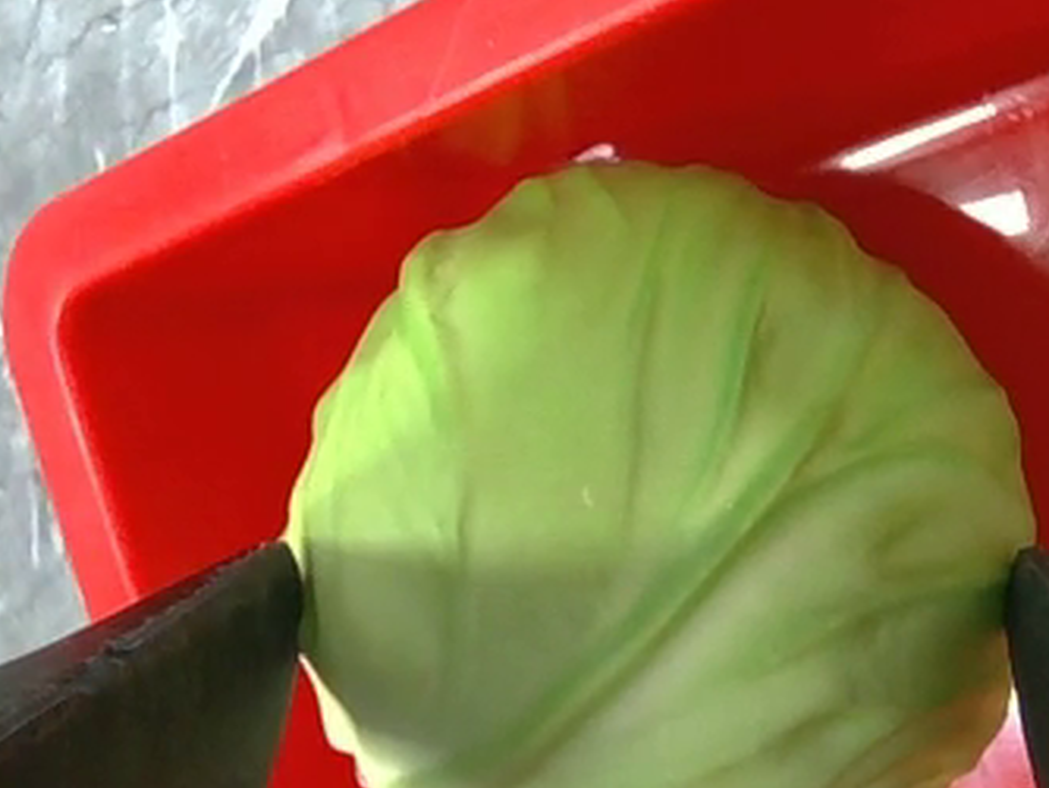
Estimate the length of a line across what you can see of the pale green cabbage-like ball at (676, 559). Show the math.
True size ≈ 8.9 cm
Edges: (358, 352), (979, 757)
Size in pixels = √((979 - 358)² + (757 - 352)²) = 741 px
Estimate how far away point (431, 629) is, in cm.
13.6
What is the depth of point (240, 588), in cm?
13.2
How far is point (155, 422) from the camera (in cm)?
18.9
